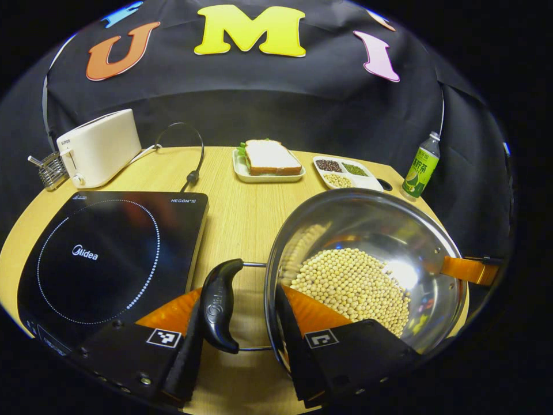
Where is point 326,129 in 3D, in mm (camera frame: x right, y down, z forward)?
(180, -298, 561)

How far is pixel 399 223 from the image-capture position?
22.0 cm

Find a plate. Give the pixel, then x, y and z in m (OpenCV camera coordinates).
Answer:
[268,178], at (-0.014, -0.060, 0.339)

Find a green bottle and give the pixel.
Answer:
[423, 168]

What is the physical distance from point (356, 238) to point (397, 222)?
0.069m

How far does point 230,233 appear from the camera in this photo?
0.792 ft

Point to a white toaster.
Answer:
[97, 146]

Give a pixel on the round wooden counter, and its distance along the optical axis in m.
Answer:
(239, 218), 0.266 m

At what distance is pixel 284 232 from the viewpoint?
0.152 m

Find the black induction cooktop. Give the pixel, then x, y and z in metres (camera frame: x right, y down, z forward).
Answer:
[112, 266], at (-0.156, 0.065, 0.115)

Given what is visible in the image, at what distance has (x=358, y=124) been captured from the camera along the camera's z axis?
54.8 cm

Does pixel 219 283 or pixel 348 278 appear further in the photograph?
pixel 348 278

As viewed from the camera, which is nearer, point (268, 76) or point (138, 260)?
point (138, 260)

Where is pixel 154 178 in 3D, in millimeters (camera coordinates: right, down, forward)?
(-249, -71, 316)

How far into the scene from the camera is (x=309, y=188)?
0.354 m

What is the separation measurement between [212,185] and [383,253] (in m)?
0.315

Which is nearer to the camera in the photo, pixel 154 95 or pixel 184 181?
pixel 184 181

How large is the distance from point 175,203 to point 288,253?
153 mm

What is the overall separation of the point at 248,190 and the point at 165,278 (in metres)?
0.226

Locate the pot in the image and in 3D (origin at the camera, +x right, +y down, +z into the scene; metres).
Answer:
(366, 270), at (0.118, 0.089, 0.204)

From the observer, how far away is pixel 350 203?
8.28 inches

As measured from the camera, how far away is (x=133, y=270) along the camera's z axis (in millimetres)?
122

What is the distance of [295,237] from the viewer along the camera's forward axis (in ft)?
0.568
